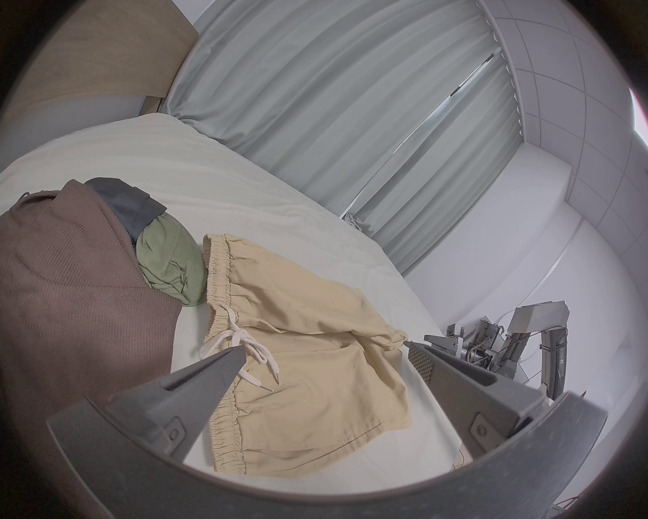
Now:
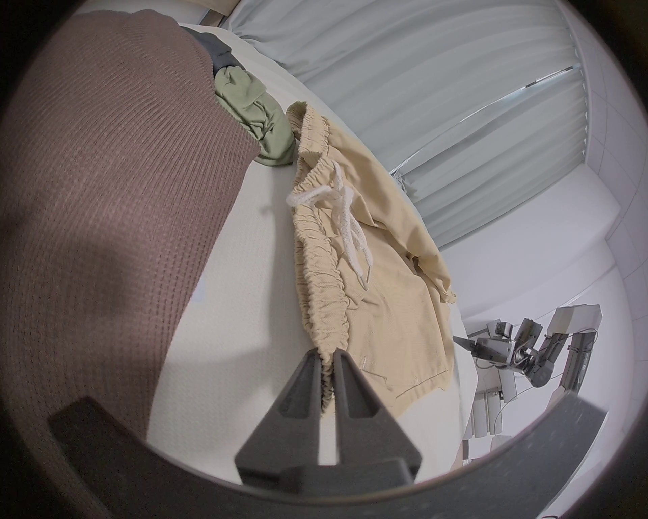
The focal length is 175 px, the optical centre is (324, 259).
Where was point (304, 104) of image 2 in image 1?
[210, 241]
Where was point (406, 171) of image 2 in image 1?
[355, 211]
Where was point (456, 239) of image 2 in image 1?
[421, 256]
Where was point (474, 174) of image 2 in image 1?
[419, 195]
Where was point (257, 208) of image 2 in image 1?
[188, 352]
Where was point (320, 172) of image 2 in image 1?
[218, 322]
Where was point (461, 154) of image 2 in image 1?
[402, 182]
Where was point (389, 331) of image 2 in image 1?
[310, 408]
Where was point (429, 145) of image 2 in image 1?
[370, 183]
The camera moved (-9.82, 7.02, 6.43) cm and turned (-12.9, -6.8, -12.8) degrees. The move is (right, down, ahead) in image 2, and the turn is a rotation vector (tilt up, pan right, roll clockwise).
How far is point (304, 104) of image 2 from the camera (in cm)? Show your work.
Match in image 1: (210, 241)
Lens distortion: too large to triangulate
Depth ~ 16.3 cm
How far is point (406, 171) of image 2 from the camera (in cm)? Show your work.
Match in image 1: (355, 211)
Lens distortion: too large to triangulate
Depth ~ 119.8 cm
